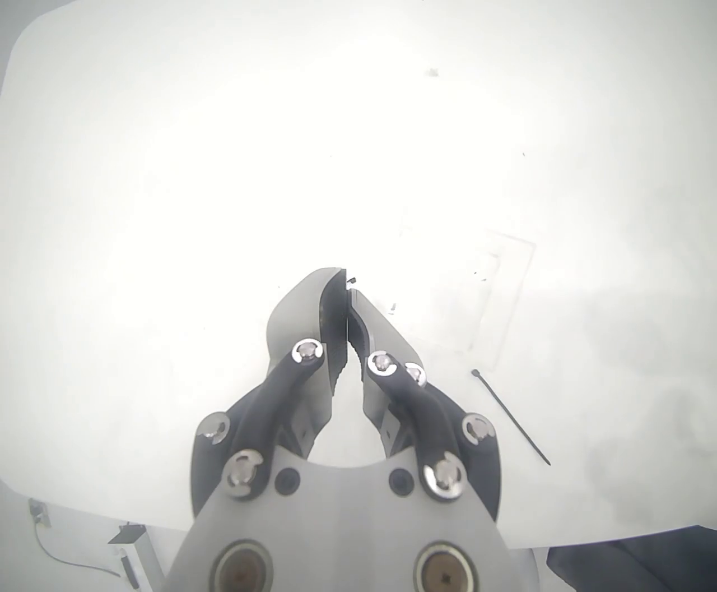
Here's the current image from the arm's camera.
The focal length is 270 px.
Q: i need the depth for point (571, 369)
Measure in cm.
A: About 20.7 cm.
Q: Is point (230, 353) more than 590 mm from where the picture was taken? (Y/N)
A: N.
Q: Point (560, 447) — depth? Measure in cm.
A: Approximately 20.7 cm.
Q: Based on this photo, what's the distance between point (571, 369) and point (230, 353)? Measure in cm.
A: I'd say 28.6 cm.
